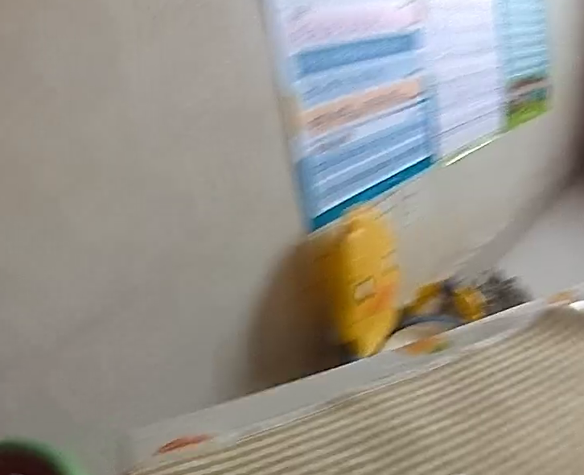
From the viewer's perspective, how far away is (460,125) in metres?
1.069

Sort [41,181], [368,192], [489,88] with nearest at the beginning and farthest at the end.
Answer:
[41,181] < [368,192] < [489,88]

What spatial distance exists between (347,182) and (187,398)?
1.441 feet

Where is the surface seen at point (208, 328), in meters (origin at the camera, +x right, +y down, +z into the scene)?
(-0.120, 0.131, 0.699)

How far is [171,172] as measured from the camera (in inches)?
23.57

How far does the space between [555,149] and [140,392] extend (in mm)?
1616

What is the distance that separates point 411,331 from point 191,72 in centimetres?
60.2

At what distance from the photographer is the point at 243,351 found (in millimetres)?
758

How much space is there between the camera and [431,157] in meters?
1.007

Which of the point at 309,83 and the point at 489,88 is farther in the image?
the point at 489,88

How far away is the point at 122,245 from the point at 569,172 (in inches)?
72.73

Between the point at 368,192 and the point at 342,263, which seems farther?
the point at 368,192

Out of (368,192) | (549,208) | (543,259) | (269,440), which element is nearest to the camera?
(269,440)

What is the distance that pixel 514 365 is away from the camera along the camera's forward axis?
40.4 centimetres

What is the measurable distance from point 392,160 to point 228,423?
25.67 inches

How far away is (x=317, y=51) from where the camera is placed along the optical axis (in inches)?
28.26

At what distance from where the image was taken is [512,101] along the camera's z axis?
1.253 m

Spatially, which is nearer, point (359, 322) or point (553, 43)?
point (359, 322)

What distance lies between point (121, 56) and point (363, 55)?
42.2cm

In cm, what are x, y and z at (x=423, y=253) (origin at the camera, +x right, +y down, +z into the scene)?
(29.1, 2.7, 107.5)

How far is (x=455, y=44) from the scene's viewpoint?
0.985 metres

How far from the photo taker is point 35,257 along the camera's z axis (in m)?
0.495

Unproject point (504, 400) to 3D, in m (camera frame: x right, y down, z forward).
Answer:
(0.181, 0.126, 0.371)
